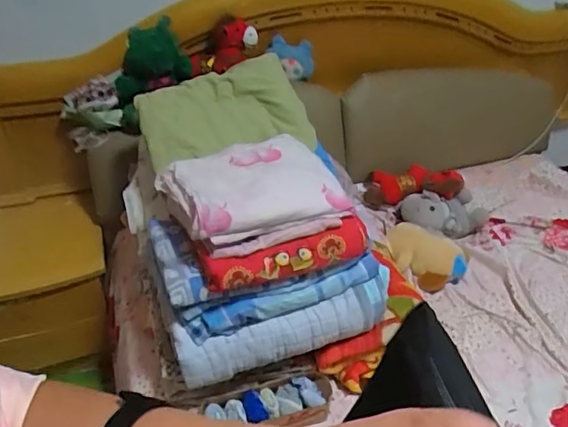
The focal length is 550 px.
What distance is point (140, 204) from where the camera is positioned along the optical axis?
140.8cm

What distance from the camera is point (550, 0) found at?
2.35 m

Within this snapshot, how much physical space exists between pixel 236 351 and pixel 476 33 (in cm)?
158.8

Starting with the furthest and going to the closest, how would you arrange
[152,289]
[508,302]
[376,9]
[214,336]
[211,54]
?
[376,9] → [211,54] → [508,302] → [152,289] → [214,336]

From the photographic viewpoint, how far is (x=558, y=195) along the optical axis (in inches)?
77.29

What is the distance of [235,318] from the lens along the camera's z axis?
1.10 m

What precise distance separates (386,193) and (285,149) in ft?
2.46

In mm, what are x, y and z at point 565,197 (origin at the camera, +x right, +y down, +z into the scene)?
(1006, -57, 1957)

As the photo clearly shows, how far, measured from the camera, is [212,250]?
3.354ft

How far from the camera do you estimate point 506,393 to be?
1.27m

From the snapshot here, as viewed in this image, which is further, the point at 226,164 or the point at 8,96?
the point at 8,96

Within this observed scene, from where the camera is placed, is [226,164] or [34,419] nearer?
[34,419]

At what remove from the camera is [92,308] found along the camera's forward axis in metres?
1.67

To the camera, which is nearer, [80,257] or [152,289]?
[152,289]

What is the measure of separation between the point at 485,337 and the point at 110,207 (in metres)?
1.17

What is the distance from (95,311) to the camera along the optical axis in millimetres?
1668

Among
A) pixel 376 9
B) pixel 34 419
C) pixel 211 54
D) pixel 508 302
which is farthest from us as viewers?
pixel 376 9

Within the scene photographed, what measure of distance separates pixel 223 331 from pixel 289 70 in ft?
3.38

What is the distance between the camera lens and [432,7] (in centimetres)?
193.6

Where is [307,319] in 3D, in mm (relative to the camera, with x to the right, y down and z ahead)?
(50, 225, 1156)

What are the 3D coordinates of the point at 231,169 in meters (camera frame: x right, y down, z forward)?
(-0.111, -0.093, 1.156)

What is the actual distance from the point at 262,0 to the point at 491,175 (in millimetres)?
1074

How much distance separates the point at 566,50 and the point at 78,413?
240.9 centimetres
